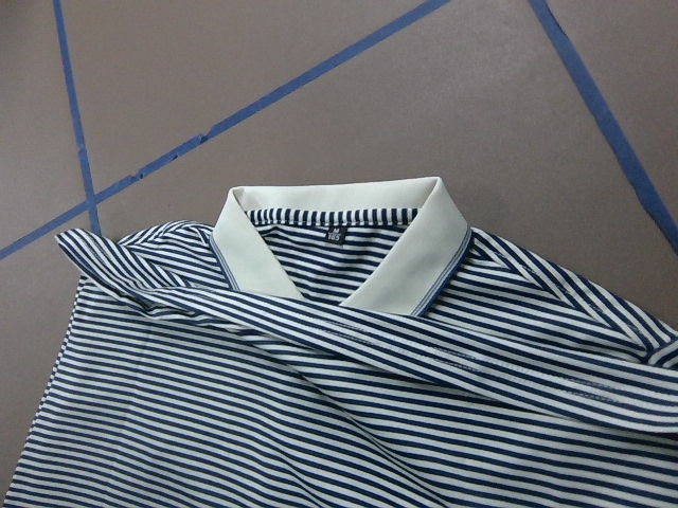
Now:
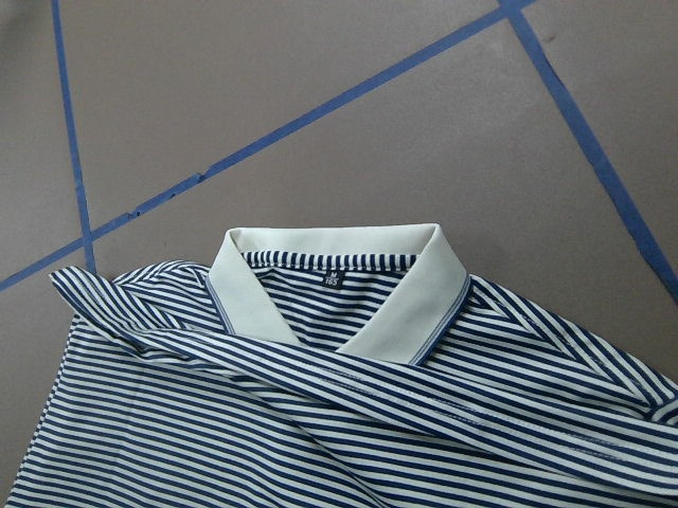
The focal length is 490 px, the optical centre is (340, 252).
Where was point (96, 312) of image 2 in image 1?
[103, 272]
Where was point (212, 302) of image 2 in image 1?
[216, 260]
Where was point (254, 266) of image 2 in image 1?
[258, 224]
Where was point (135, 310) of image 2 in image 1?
[140, 270]
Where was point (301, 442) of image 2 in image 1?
[305, 393]
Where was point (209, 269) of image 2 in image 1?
[212, 228]
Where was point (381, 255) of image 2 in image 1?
[383, 210]
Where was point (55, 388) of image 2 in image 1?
[64, 348]
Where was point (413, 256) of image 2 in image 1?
[415, 210]
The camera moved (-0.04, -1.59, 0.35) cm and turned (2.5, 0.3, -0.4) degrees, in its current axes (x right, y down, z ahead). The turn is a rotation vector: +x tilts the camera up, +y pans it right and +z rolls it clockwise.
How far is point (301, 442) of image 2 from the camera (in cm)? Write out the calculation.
Match in image 1: (305, 393)
Lens distortion: small
Corrected for the turn = (305, 393) rotated by (-2.5, -0.3, 0.4) degrees = (301, 416)
Parallax in y = 416 - 442 = -26 px
Pixels from centre = 416 - 252 = 164 px
Depth = (focal length × move down - pixels from centre × move ahead) / parallax = (490 × (-1.59) - 164 × 0.35) / (-26) = (-779.1 - 57.4) / (-26) = -836.5 / (-26) = 32.2 cm
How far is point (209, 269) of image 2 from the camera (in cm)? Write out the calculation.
Match in image 1: (212, 228)
Lens distortion: small
Corrected for the turn = (212, 228) rotated by (-2.5, -0.3, 0.4) degrees = (210, 248)
Parallax in y = 248 - 269 = -21 px
Pixels from centre = 248 - 252 = -4 px
Depth = (focal length × move down - pixels from centre × move ahead) / parallax = (490 × (-1.59) - (-4) × 0.35) / (-21) = (-779.1 - (-1.4)) / (-21) = -777.7 / (-21) = 37.0 cm
